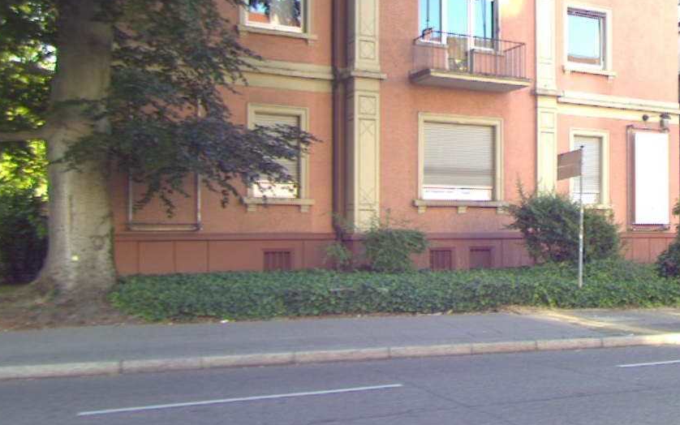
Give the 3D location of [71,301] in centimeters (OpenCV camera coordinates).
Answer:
(-402, 131, 1338)

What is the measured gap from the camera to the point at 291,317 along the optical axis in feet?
40.9

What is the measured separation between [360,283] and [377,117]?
18.6ft

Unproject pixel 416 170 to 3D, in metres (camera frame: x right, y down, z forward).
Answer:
(1.86, -0.96, 19.27)

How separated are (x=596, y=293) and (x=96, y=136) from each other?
8.96 m

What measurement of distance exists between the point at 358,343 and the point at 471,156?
10251 mm

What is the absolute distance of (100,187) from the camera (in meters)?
14.3

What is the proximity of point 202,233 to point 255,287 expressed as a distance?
14.4 feet

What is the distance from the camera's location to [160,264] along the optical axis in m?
16.3

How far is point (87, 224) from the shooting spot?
14098 millimetres

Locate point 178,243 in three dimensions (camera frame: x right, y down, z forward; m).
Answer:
(-3.33, 0.65, 18.09)

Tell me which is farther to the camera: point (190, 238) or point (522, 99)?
point (522, 99)

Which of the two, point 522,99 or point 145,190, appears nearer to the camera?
point 145,190

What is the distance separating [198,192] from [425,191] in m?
5.14

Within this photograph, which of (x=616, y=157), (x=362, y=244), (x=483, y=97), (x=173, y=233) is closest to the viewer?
(x=362, y=244)

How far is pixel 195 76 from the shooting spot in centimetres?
1795

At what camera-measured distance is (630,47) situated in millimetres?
22277

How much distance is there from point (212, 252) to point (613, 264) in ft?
28.4

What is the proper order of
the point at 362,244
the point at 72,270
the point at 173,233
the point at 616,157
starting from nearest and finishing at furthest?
1. the point at 72,270
2. the point at 362,244
3. the point at 173,233
4. the point at 616,157

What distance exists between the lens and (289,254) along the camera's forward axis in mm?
18937

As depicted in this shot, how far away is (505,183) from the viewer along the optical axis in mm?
20136

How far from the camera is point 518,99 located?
20311 millimetres
